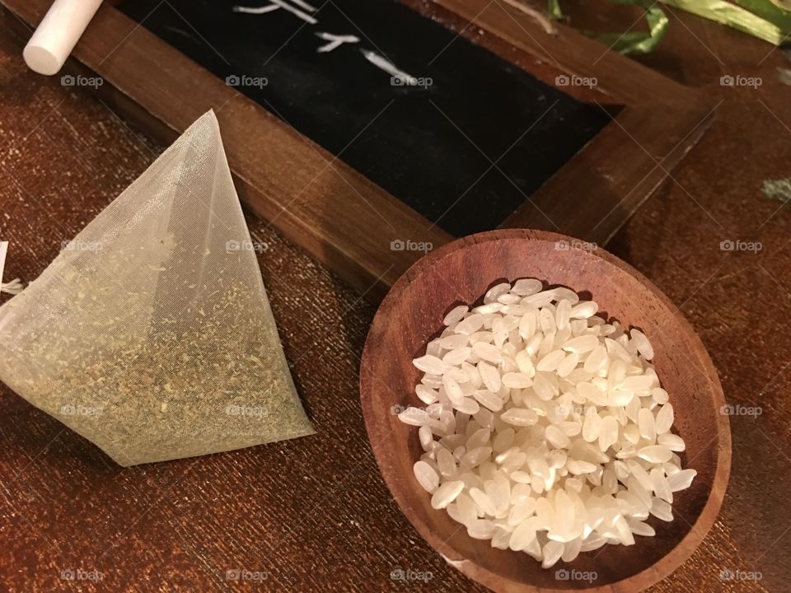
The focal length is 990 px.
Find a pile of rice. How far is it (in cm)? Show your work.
Location: (545, 424)
Edges: (448, 313), (643, 535)
Apparent size = sqrt((643 - 448)^2 + (535 - 313)^2) = 295 px
Real size ≈ 5.0 cm
Depth = focal length * real size / apparent size = 990 * 5.0 / 295 = 16.8 cm
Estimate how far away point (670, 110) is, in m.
0.212
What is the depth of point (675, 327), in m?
0.169
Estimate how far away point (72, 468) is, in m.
0.179
